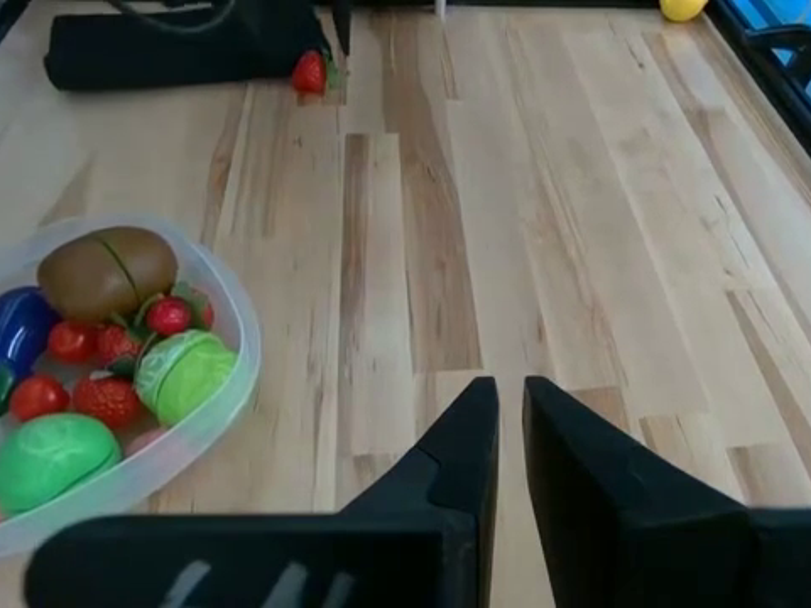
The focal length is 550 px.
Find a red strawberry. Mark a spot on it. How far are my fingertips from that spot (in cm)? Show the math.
Where the fingertips would meet: pixel (519, 399), depth ~ 10.9 cm
Red strawberry: pixel (103, 396), depth ~ 27.4 cm
Forward = object depth - fingertip depth = 27.4 - 10.9 = 16.5 cm
Right of the fingertips ~ -19.4 cm
Down from the fingertips ~ 2.7 cm
Distance = sqrt(forward**2 + right**2 + down**2) = sqrt(16.5**2 + (-19.4)**2 + 2.7**2) = 25.6 cm
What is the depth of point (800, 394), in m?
0.341
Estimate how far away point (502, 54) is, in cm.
55.3
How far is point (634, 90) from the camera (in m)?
0.530
